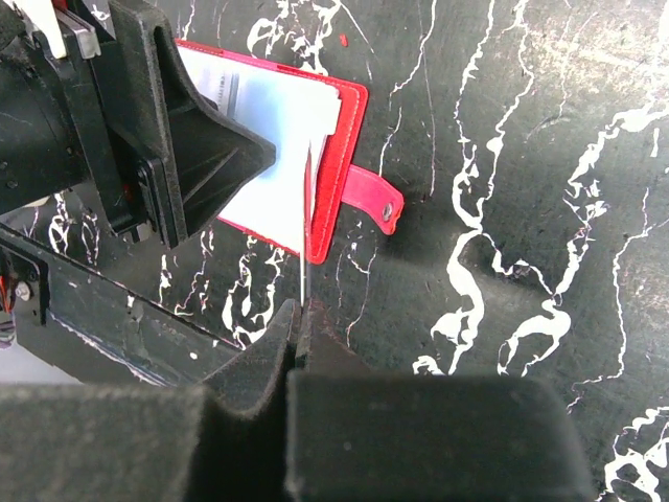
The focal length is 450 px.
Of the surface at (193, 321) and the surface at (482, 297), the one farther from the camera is the surface at (193, 321).
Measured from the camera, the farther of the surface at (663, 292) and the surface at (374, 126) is the surface at (374, 126).
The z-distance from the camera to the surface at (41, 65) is 0.152 m.
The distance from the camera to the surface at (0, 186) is 0.159 m.
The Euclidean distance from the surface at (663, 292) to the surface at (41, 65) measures 0.262 m.
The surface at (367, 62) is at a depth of 0.238 m.
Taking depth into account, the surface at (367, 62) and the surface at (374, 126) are 0.033 m apart.
